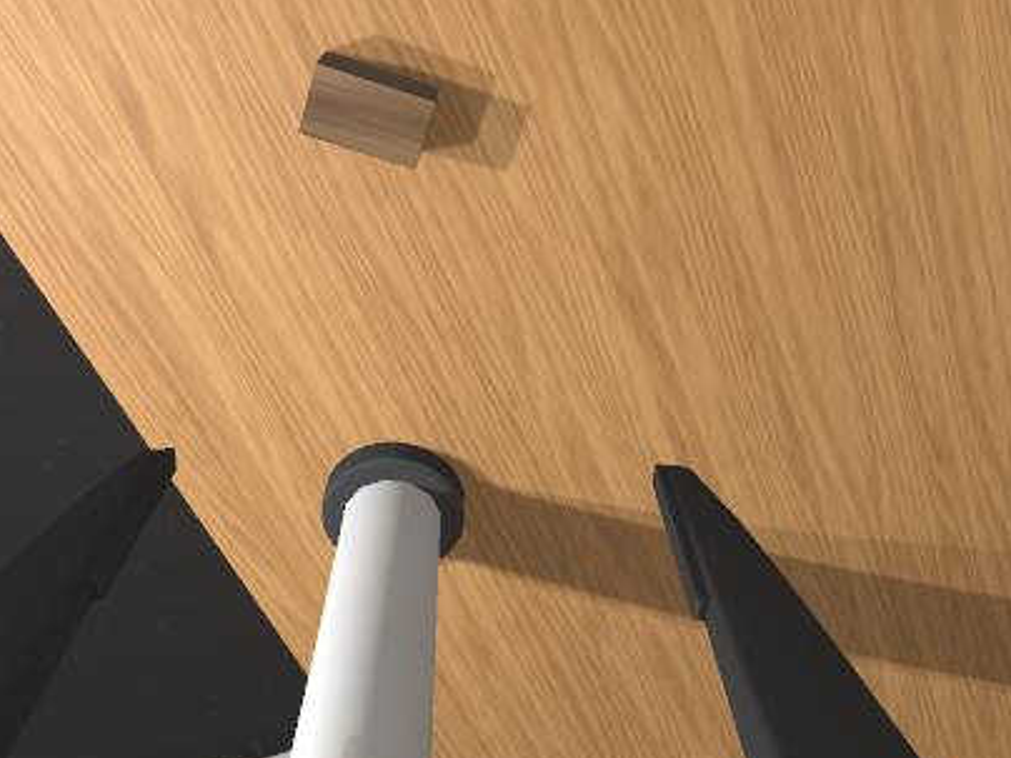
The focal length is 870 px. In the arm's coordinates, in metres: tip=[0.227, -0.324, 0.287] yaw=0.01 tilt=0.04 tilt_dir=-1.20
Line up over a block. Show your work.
Block: at (369, 108)
Spot straight below the gripper: (450, 88)
Error right in the image ≈ -0.039 m
Error up in the image ≈ -0.004 m
Image right, in the arm's axes = (cos(yaw), sin(yaw)) = (cos(0.01), sin(0.01)) = (1.000, 0.010)
Image up, in the arm's axes = (-sin(yaw), cos(yaw)) = (-0.010, 1.000)
Move = error right * image right + error up * image up = -0.039 * (1.000, 0.010) + (-0.004) * (-0.010, 1.000) = (-0.039, -0.004) m
Goal = tip + move = (0.227, -0.324) + (-0.039, -0.004) = (0.188, -0.328) m
Length of the move = sqrt((-0.039)^2 + (-0.004)^2) = 0.039 m
Lined up to begin with (within 0.02 m)? 0.039 >= 0.02, so no
